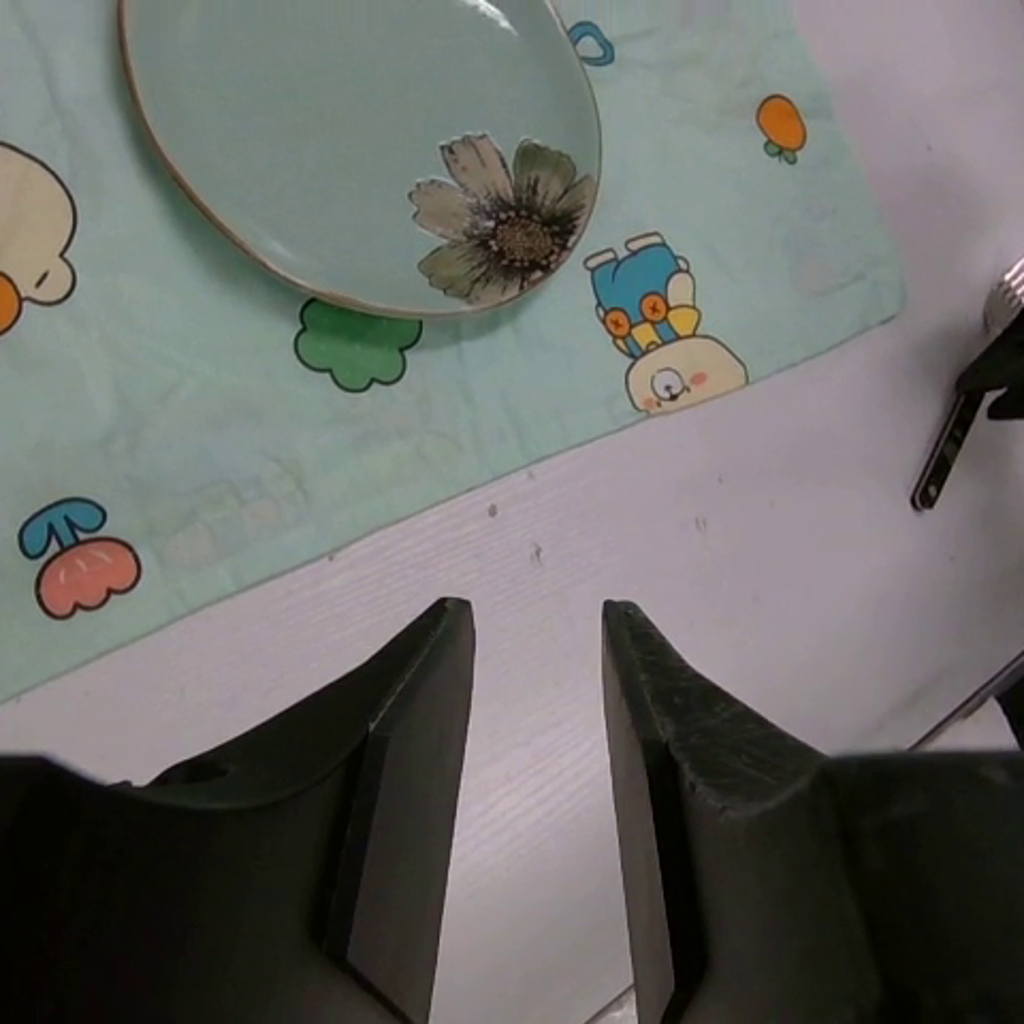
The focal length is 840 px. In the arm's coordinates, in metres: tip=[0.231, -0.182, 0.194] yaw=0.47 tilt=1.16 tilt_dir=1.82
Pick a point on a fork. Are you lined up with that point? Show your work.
Fork: at (950, 436)
Spot straight below the gripper: (327, 663)
Gap right in the image ≈ 0.352 m
Gap up in the image ≈ 0.139 m
Image right, in the arm's axes = (cos(yaw), sin(yaw)) = (cos(0.47), sin(0.47)) = (0.892, 0.453)
Image up, in the arm's axes = (-sin(yaw), cos(yaw)) = (-0.453, 0.892)
Move = gap right × image right + gap up × image up = 0.352 × (0.892, 0.453) + 0.139 × (-0.453, 0.892) = (0.251, 0.283) m
Goal = tip + move = (0.231, -0.182) + (0.251, 0.283) = (0.482, 0.101) m
Length of the move = √(0.251² + 0.283²) = 0.378 m
Lined up (within 0.02 m)? 0.378 ≥ 0.02, so no
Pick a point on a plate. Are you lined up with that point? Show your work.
Plate: at (368, 150)
Spot straight below the gripper: (327, 663)
Gap right in the image ≈ 0.002 m
Gap up in the image ≈ 0.211 m
Image right, in the arm's axes = (cos(yaw), sin(yaw)) = (cos(0.47), sin(0.47)) = (0.892, 0.453)
Image up, in the arm's axes = (-sin(yaw), cos(yaw)) = (-0.453, 0.892)
Move = gap right × image right + gap up × image up = 0.002 × (0.892, 0.453) + 0.211 × (-0.453, 0.892) = (-0.094, 0.189) m
Goal = tip + move = (0.231, -0.182) + (-0.094, 0.189) = (0.137, 0.007) m
Length of the move = √((-0.094)² + 0.189²) = 0.211 m
Lined up (within 0.02 m)? 0.211 ≥ 0.02, so no
